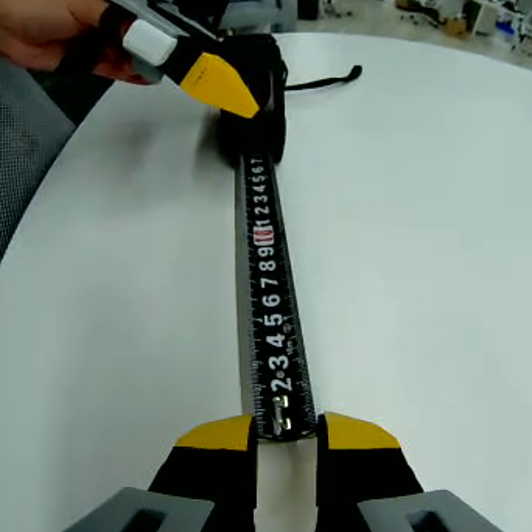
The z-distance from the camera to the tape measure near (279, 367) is 12.4 centimetres.
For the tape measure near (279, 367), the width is 2.4 centimetres.
